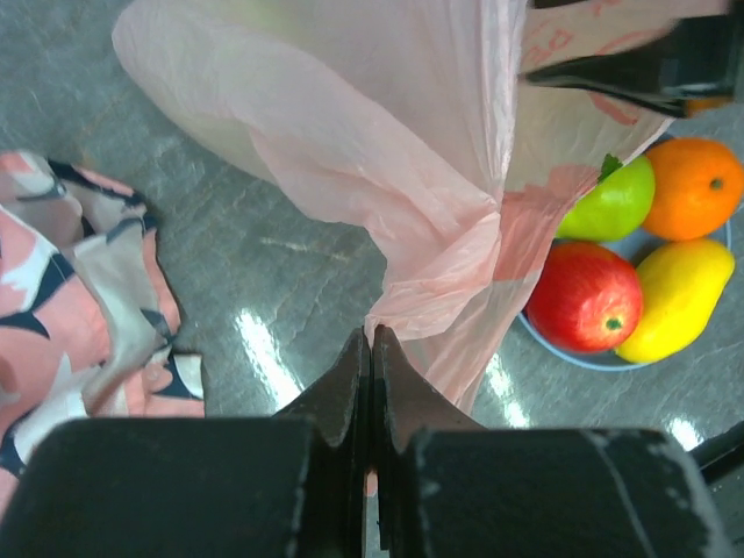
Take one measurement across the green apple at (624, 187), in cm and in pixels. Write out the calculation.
Actual size ~ 6.6 cm
Endpoints: (589, 240), (645, 157)
Apparent size = sqrt((645 - 589)**2 + (240 - 157)**2) = 100 px
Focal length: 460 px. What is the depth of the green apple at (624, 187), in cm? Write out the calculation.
Depth = focal length * actual size / apparent size = 460 * 6.6 / 100 = 30.4 cm
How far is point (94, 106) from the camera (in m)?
0.32
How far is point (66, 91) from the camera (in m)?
0.32
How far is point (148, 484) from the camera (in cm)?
3.1
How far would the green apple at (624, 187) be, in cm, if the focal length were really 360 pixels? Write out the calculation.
Depth = focal length * actual size / apparent size = 360 * 6.6 / 100 = 23.8 cm
